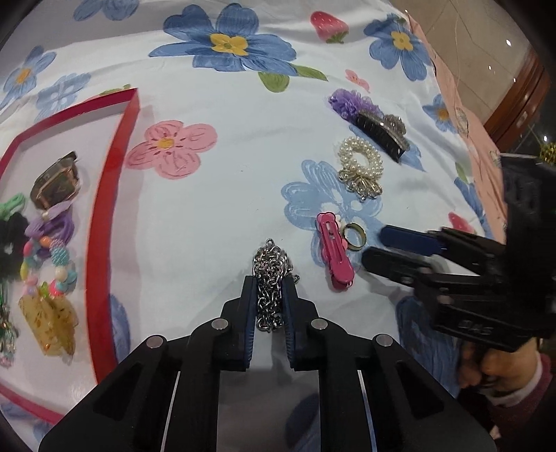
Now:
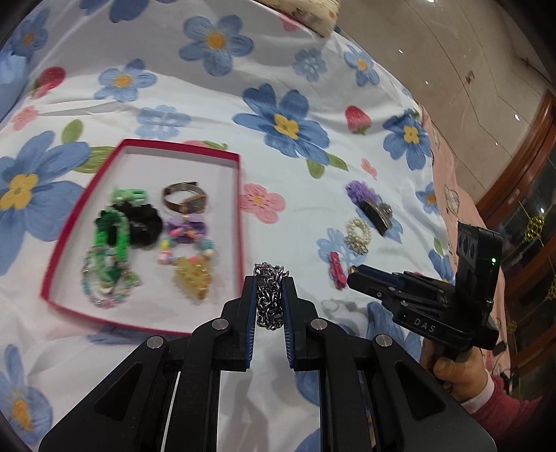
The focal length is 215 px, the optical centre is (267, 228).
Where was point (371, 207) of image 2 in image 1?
[373, 121]
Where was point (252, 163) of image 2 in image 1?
[166, 95]
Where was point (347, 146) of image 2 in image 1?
[322, 56]
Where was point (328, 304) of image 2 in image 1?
hidden
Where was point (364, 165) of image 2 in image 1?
[351, 77]
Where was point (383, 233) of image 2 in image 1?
[398, 158]
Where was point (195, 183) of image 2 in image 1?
[73, 154]
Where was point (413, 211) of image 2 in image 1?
[425, 130]
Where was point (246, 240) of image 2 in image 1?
[132, 223]
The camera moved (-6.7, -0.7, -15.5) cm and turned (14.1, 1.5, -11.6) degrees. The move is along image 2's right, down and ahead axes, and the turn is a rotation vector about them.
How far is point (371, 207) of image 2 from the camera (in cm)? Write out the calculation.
Same point in image 1: (373, 121)
Lens distortion: too large to triangulate
Depth ≈ 43.5 cm
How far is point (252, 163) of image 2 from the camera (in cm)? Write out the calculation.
Same point in image 1: (166, 95)
Lens distortion: too large to triangulate
Depth ≈ 38.1 cm
